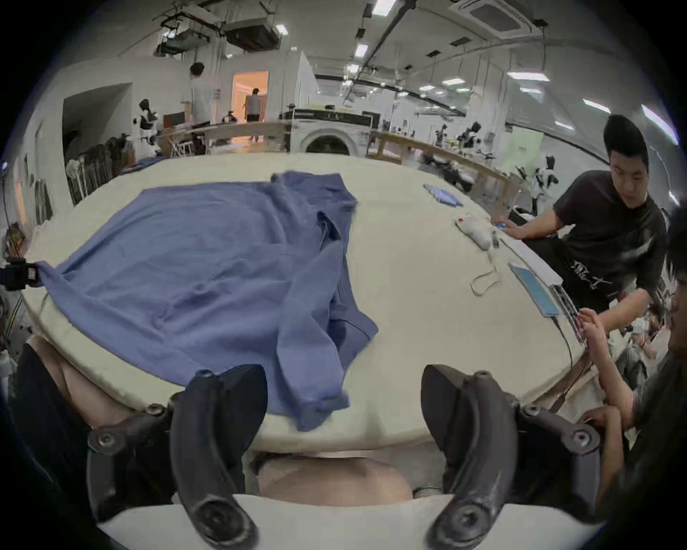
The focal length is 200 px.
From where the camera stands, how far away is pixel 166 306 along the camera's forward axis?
0.165m

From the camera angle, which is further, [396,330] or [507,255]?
[507,255]

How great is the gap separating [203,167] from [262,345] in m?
0.818

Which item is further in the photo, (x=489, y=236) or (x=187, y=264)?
(x=489, y=236)

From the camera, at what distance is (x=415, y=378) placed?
0.162 meters

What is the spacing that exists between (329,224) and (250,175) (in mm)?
400

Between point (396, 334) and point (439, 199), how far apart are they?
0.562 metres

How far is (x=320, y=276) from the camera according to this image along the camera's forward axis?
209 mm

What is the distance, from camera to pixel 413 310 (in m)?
0.225

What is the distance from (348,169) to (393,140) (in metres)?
0.939

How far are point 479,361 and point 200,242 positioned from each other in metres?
0.398

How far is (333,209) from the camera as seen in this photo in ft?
1.109

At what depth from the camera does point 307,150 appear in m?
1.353

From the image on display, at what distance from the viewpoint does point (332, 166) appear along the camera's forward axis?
2.339 ft

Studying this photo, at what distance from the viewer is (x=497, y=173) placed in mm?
1448

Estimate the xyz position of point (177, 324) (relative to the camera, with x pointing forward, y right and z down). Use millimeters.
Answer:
(156, -167, 50)

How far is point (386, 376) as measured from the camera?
0.531 ft

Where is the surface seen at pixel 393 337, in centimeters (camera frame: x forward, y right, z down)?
(19.4, 5.0, 6.3)

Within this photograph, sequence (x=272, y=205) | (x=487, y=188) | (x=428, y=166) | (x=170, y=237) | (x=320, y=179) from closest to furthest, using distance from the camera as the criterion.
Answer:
(x=170, y=237) < (x=272, y=205) < (x=320, y=179) < (x=487, y=188) < (x=428, y=166)

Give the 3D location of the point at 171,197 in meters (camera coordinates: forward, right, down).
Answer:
(0.348, -0.413, -0.185)

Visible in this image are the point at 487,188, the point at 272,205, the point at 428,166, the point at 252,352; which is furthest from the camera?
the point at 428,166

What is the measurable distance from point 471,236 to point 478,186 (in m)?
4.553

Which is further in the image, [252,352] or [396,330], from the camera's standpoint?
[396,330]
